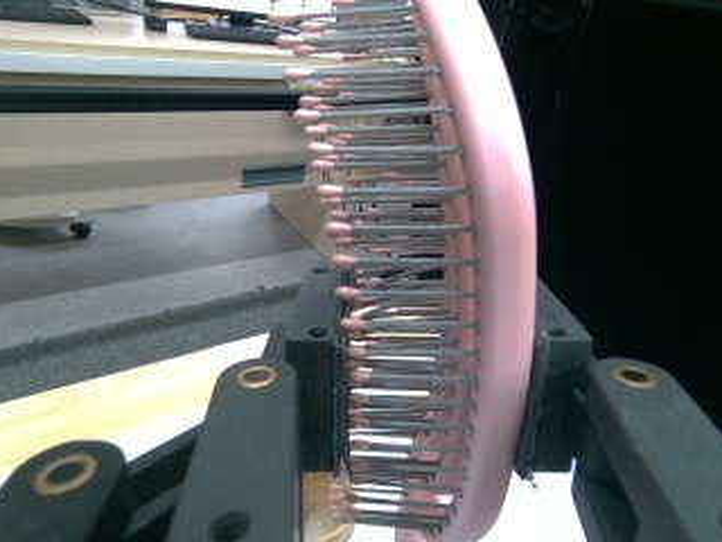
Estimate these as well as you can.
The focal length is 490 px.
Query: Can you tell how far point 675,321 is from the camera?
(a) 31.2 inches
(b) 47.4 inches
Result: (b) 47.4 inches
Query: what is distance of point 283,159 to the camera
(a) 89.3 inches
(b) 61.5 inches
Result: (b) 61.5 inches
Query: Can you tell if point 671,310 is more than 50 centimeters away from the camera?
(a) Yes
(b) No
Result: (a) Yes
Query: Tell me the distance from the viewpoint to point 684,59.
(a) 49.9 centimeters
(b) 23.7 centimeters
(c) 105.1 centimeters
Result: (c) 105.1 centimeters
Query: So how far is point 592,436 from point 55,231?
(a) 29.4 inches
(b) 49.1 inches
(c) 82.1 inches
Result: (c) 82.1 inches
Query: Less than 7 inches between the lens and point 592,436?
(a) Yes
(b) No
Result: (a) Yes
